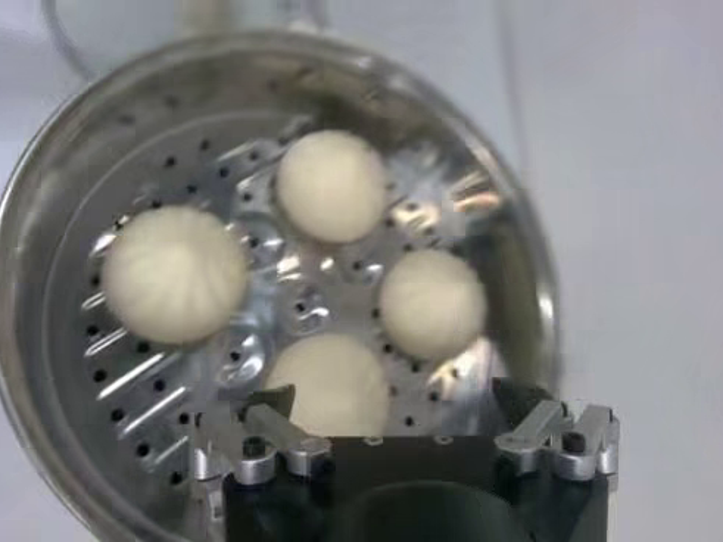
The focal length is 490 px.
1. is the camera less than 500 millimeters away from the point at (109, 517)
yes
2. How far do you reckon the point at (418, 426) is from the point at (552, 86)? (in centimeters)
roughly 50.2 centimeters
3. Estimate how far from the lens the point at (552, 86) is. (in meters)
roughly 0.618 meters
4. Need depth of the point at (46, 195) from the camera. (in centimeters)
roughly 23.3 centimeters
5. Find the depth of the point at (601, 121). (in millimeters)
roughly 538 millimeters
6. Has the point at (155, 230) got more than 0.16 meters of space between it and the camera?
yes
